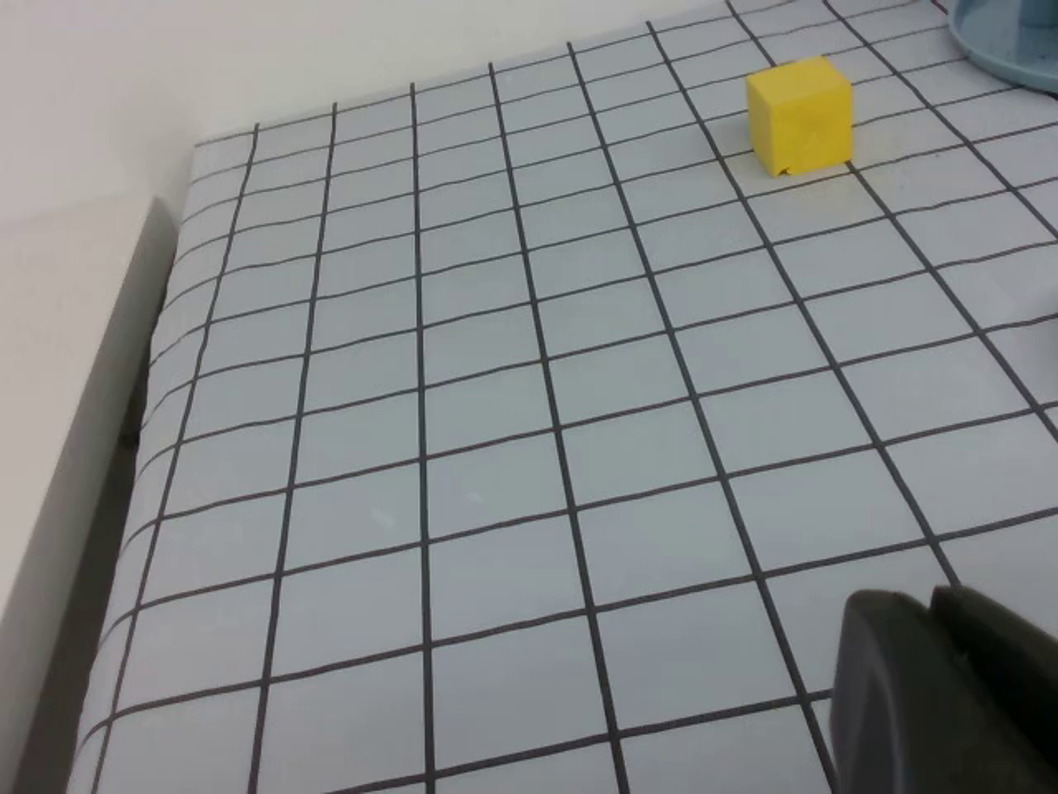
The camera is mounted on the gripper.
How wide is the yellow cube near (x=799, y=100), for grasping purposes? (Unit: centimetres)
4.5 cm.
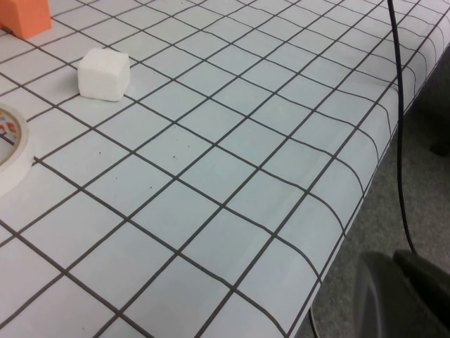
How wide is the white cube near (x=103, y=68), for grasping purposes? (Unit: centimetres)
4.3 cm.
